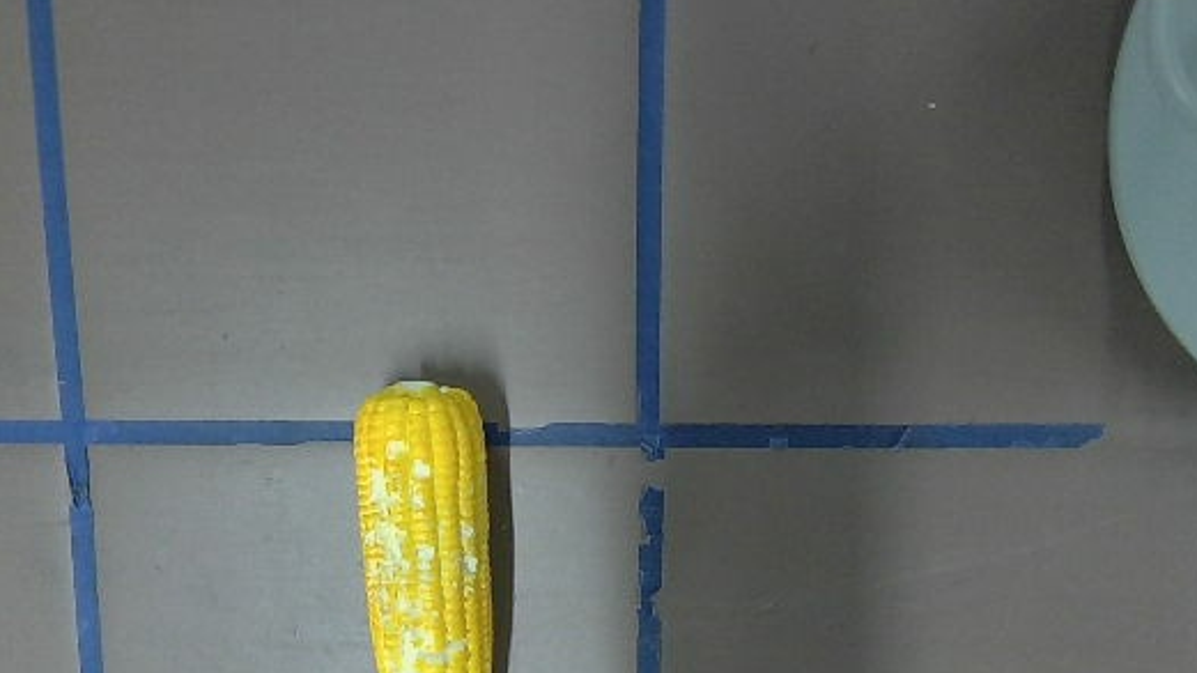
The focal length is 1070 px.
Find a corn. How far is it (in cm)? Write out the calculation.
Pixel: (428, 600)
Opposite edges: (369, 607), (493, 599)
Size in the image = √((493 - 369)² + (607 - 599)²) = 124 px
Physical size ≈ 4.8 cm
Depth = focal length × physical size / size in the image = 1070 × 4.8 / 124 = 41.4 cm
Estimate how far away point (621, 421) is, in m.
0.438
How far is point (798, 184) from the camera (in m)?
0.421
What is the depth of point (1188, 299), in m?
0.387
